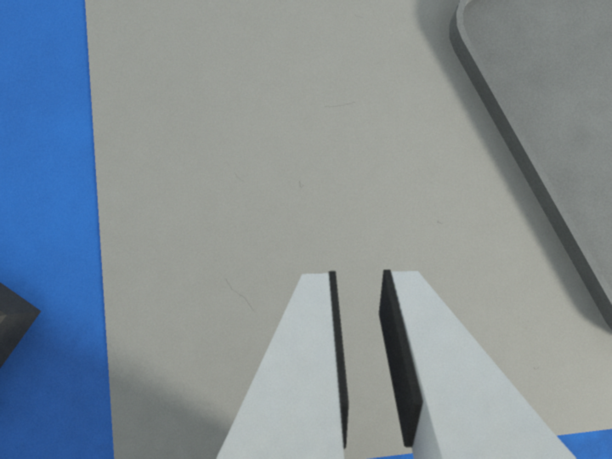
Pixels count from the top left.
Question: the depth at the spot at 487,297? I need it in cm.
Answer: 18.5 cm

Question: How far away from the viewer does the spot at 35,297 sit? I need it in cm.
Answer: 18.7 cm

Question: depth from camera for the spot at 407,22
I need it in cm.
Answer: 20.0 cm

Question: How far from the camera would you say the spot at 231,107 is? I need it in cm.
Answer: 19.5 cm

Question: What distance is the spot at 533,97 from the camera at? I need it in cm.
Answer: 19.2 cm

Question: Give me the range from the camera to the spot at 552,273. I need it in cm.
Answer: 18.6 cm

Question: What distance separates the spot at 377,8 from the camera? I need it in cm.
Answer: 20.1 cm

